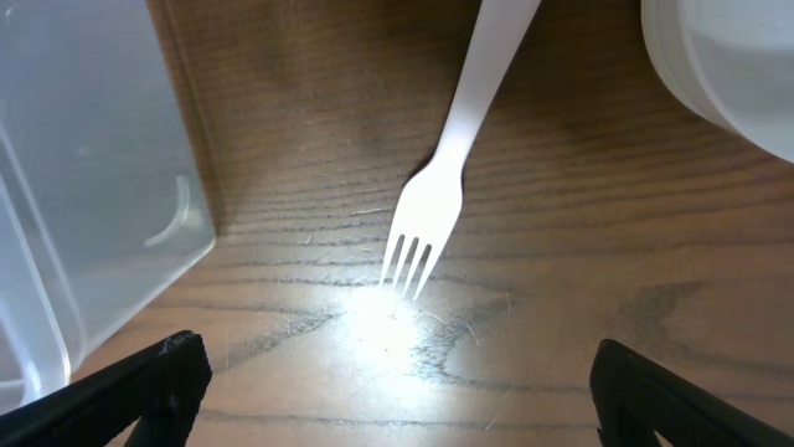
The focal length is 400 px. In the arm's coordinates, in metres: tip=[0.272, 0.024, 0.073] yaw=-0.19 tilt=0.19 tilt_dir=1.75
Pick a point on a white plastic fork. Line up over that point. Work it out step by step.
White plastic fork: at (431, 198)
Going straight down, the gripper lands at: (408, 253)
Gap right in the picture ≈ 0.009 m
Gap up in the picture ≈ 0.025 m
Picture right, in the arm's axes = (cos(yaw), sin(yaw)) = (cos(-0.19), sin(-0.19)) = (0.982, -0.189)
Picture up, in the arm's axes = (-sin(yaw), cos(yaw)) = (0.189, 0.982)
Move = gap right · picture right + gap up · picture up = 0.009 · (0.982, -0.189) + 0.025 · (0.189, 0.982) = (0.014, 0.023) m
Goal = tip + move = (0.272, 0.024) + (0.014, 0.023) = (0.286, 0.047) m
Length of the move = √(0.014² + 0.023²) = 0.027 m
Lined up to begin with (within 0.02 m)? 0.027 ≥ 0.02, so no
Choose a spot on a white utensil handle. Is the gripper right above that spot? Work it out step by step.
White utensil handle: at (491, 54)
Going straight down, the gripper lands at: (408, 253)
Gap right in the picture ≈ 0.030 m
Gap up in the picture ≈ 0.081 m
Picture right, in the arm's axes = (cos(yaw), sin(yaw)) = (cos(-0.19), sin(-0.19)) = (0.982, -0.189)
Picture up, in the arm's axes = (-sin(yaw), cos(yaw)) = (0.189, 0.982)
Move = gap right · picture right + gap up · picture up = 0.030 · (0.982, -0.189) + 0.081 · (0.189, 0.982) = (0.045, 0.074) m
Goal = tip + move = (0.272, 0.024) + (0.045, 0.074) = (0.317, 0.098) m
Length of the move = √(0.045² + 0.074²) = 0.087 m
Lined up (within 0.02 m)? 0.087 ≥ 0.02, so no
